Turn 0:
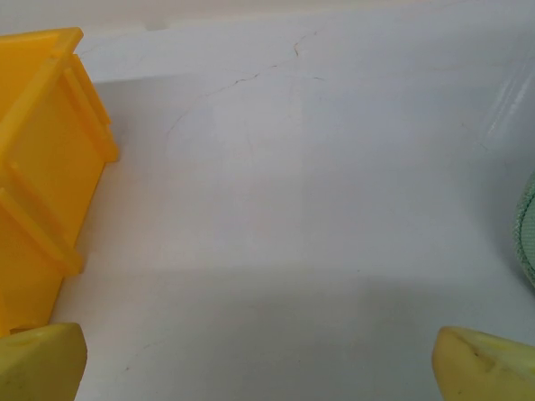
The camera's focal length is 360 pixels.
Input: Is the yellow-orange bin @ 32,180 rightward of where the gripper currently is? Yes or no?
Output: No.
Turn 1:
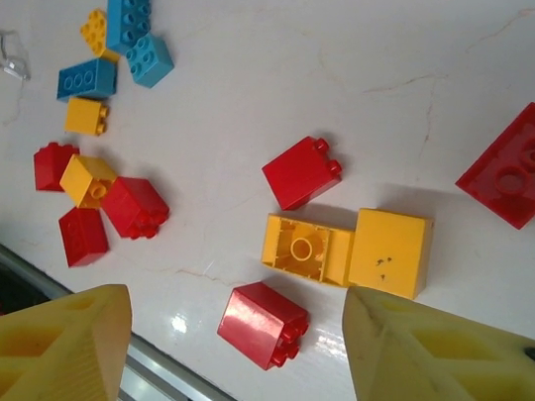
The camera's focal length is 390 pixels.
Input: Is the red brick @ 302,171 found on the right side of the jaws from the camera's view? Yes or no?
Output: Yes.
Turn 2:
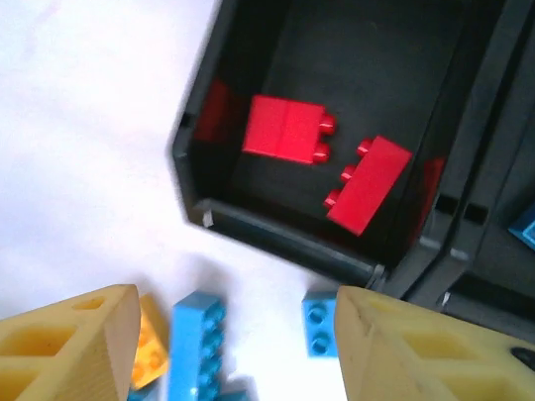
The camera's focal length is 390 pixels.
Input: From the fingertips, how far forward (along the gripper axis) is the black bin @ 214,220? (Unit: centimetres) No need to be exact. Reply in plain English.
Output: 11cm ahead.
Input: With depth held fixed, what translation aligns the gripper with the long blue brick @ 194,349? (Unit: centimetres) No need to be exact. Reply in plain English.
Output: Shift it 2cm to the left and 12cm down.
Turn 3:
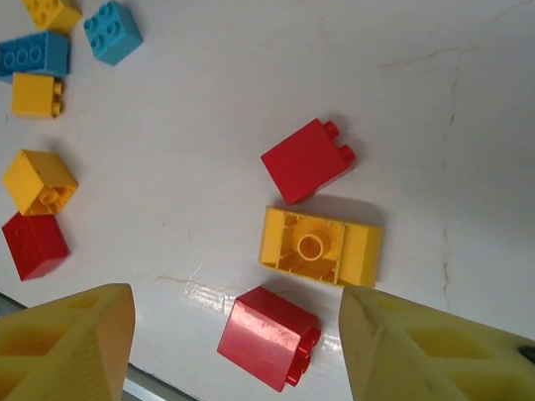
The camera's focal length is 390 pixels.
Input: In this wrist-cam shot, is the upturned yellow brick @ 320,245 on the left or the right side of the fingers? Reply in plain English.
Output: I'd say right.
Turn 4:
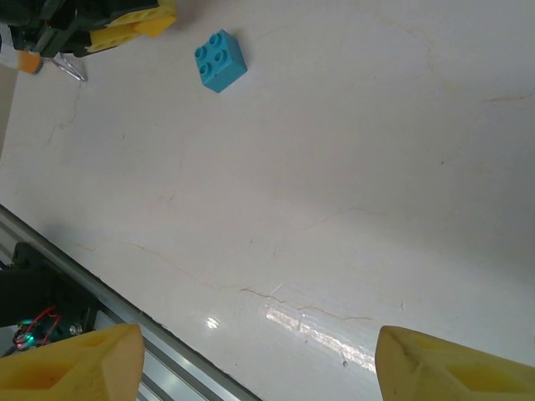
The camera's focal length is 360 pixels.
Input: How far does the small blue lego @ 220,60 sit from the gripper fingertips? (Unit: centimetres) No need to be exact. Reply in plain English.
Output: 22cm away.
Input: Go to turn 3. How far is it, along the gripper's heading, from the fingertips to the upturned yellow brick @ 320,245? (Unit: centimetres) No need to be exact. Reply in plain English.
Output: Approx. 9cm.
